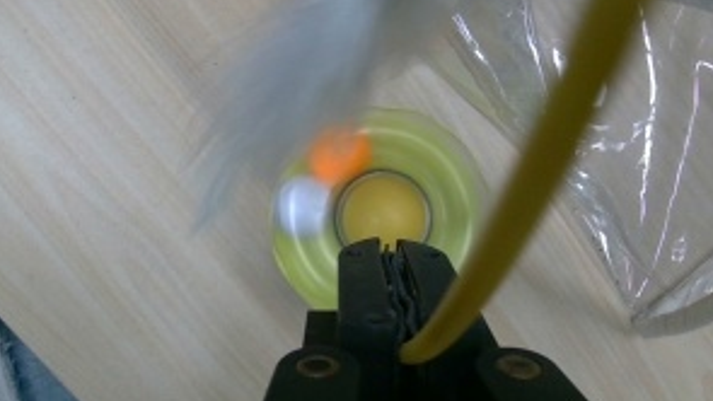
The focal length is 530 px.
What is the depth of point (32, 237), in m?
0.249
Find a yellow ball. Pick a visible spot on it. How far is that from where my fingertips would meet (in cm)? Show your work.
Where the fingertips would meet: at (383, 281), depth ≈ 11.2 cm
Yellow ball: at (383, 206), depth ≈ 18.1 cm
Ahead = object depth − fingertip depth = 18.1 − 11.2 = 6.9 cm
Right of the fingertips ≈ 0.5 cm
Down from the fingertips ≈ -2.2 cm
Total distance = √(ahead² + right² + down²) = √(6.9² + 0.5² + (-2.2)²) = 7.3 cm
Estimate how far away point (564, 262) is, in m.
0.263
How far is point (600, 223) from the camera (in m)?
0.261
